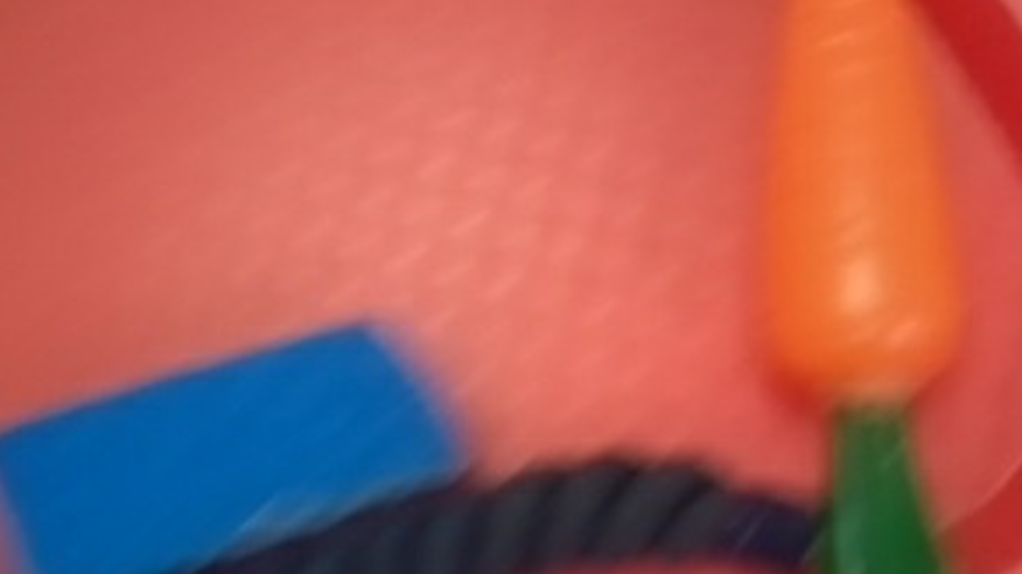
* **the small blue block - width (mm):** 27
* **the small blue block estimated length (mm):** 65
* **camera-nearest of the red tray and the carrot:** carrot
* **camera range to the small blue block (mm):** 171
* **Distance (the small blue block near 173,474, the carrot near 866,281) (mm):** 106
